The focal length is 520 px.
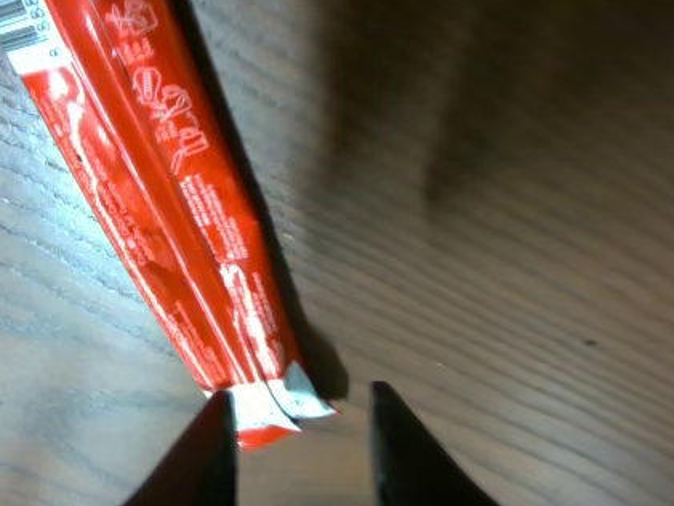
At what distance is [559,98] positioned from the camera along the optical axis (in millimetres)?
104

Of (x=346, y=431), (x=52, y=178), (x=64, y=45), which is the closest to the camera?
(x=64, y=45)

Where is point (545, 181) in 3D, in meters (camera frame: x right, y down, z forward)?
(0.044, -0.015, 0.114)

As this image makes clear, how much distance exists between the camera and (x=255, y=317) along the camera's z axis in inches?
4.75

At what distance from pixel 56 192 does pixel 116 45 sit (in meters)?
0.043

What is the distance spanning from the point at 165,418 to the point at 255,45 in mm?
115

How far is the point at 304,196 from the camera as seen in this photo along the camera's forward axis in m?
0.113

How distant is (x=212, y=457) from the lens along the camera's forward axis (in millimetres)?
70

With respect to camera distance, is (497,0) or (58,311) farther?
(58,311)

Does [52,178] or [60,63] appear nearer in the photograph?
[60,63]

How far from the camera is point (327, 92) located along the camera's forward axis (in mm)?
100

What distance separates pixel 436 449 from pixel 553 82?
0.072 m

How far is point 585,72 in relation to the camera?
3.97 inches

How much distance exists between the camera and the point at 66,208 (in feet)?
0.364

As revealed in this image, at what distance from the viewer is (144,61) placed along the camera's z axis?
0.084 m

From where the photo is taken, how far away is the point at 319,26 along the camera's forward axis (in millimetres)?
92

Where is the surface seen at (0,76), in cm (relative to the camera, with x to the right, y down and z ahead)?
(-6.5, -3.4, 9.3)

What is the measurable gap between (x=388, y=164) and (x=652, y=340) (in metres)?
0.091

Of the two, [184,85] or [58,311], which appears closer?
[184,85]

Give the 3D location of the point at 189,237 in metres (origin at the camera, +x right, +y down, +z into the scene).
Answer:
(-0.031, -0.003, 0.105)

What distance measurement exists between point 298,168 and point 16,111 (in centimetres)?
5.8

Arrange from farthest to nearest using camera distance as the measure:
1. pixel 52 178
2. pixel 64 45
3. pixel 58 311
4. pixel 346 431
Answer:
1. pixel 346 431
2. pixel 58 311
3. pixel 52 178
4. pixel 64 45

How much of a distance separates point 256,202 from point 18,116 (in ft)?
0.169
